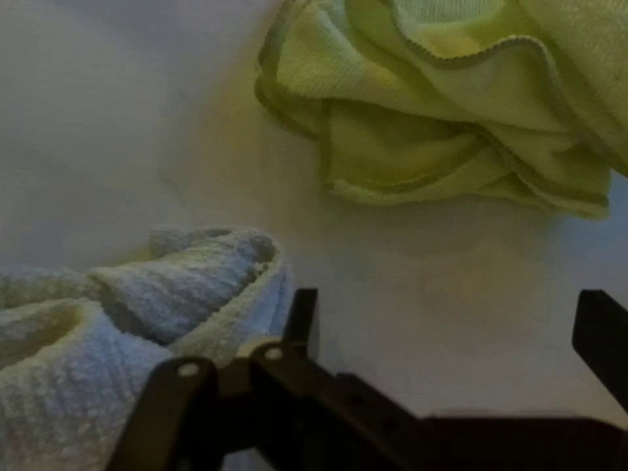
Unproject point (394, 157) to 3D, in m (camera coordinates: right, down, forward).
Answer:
(0.036, -0.034, 0.209)

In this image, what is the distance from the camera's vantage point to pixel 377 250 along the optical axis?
21.7 centimetres

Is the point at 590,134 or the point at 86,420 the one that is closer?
the point at 86,420

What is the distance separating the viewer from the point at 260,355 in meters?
0.114

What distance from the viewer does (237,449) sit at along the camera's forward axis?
117 mm

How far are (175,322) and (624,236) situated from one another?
21.6 cm

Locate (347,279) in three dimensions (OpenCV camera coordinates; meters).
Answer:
(0.015, 0.019, 0.213)

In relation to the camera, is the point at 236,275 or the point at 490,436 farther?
the point at 236,275

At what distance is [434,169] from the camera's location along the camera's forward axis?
0.209 metres

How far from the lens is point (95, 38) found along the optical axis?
218 millimetres

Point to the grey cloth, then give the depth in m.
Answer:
(61,367), 0.139 m

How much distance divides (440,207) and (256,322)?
4.16 inches

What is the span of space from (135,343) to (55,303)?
0.090 feet

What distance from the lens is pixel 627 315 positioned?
0.419 ft

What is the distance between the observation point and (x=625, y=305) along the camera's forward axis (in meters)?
0.226

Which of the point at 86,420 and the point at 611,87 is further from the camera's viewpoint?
the point at 611,87

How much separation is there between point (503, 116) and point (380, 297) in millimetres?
93

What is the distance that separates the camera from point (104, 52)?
21.7cm
